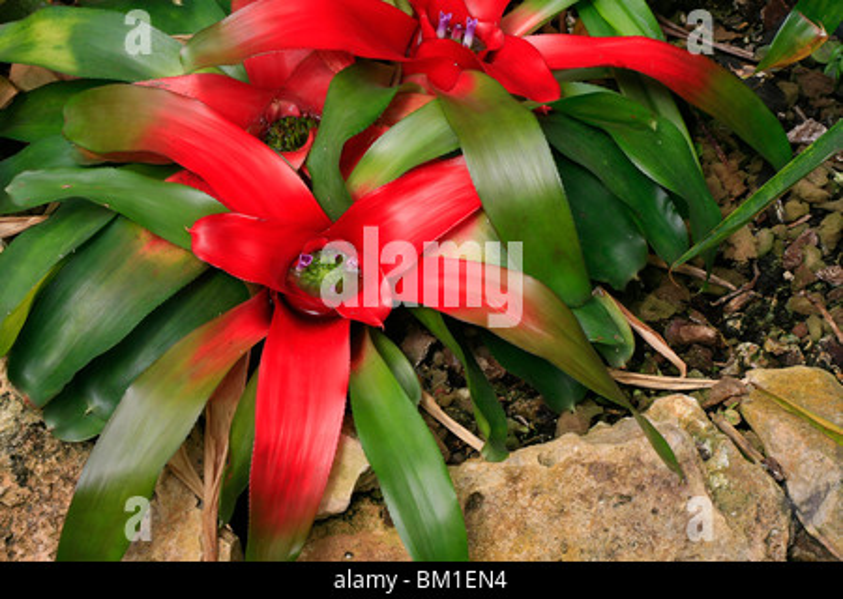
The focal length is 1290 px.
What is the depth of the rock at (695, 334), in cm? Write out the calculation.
Endpoints: (663, 331), (719, 333)
Real size ≈ 3.6 cm
Size in the image = √((719 − 663)² + (333 − 331)²) = 56 px
Depth = focal length × real size ÷ size in the image = 1290 × 3.6 ÷ 56 = 82.9 cm
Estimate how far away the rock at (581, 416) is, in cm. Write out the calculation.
Endpoints: (555, 433), (603, 409)
Real size ≈ 3.3 cm
Size in the image = √((603 − 555)² + (433 − 409)²) = 54 px
Depth = focal length × real size ÷ size in the image = 1290 × 3.3 ÷ 54 = 78.8 cm
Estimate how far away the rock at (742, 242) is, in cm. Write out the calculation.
Endpoints: (745, 225), (745, 262)
Real size ≈ 2.4 cm
Size in the image = 262 − 225 = 37 px
Depth = focal length × real size ÷ size in the image = 1290 × 2.4 ÷ 37 = 83.7 cm
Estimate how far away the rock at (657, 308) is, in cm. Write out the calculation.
Endpoints: (637, 307), (677, 307)
Real size ≈ 2.6 cm
Size in the image = 677 − 637 = 40 px
Depth = focal length × real size ÷ size in the image = 1290 × 2.6 ÷ 40 = 83.8 cm
